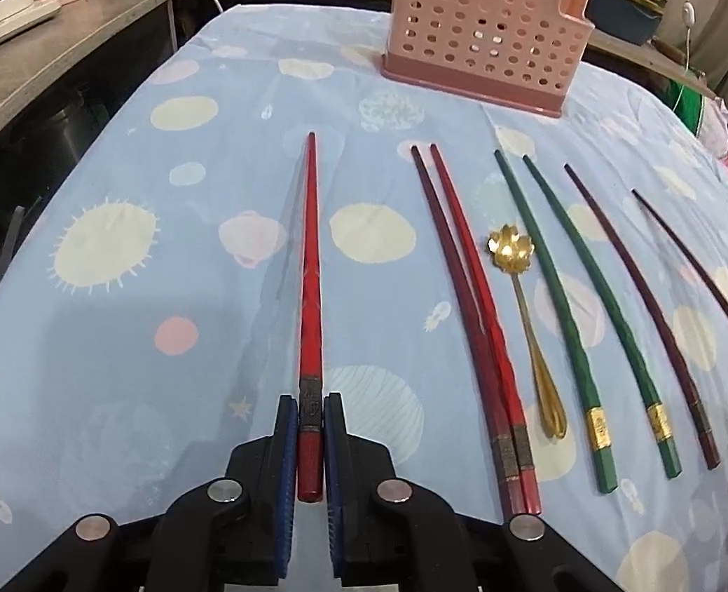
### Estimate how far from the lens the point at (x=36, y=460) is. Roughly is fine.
Its depth is about 13 cm.

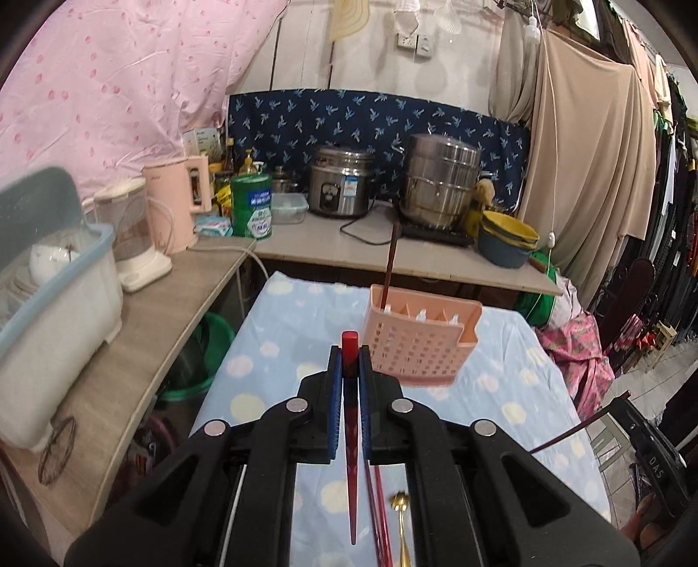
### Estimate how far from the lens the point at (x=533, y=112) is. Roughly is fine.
Its depth is about 86 cm.

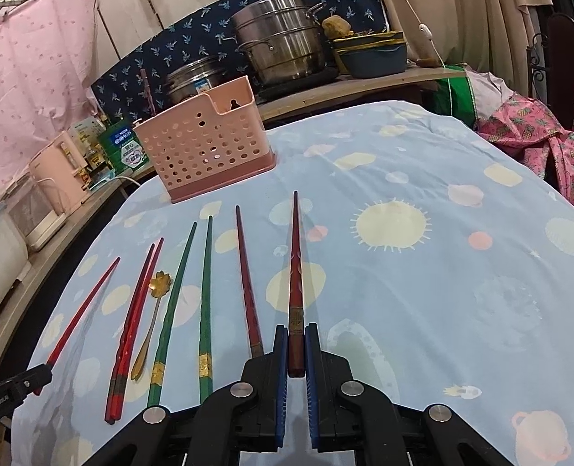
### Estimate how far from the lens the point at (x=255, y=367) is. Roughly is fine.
Its depth is about 9 cm.

